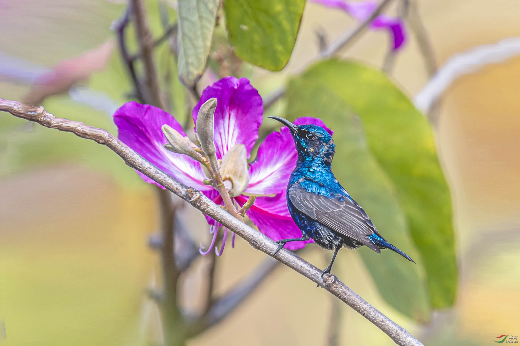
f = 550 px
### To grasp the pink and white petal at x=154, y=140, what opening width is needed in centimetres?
2.7 cm

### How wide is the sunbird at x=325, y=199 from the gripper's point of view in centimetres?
3.5 cm

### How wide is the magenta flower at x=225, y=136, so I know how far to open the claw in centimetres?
10.2 cm

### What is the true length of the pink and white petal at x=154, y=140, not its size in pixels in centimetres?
5.0 cm

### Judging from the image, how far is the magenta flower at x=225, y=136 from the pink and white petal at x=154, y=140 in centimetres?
3.4 cm

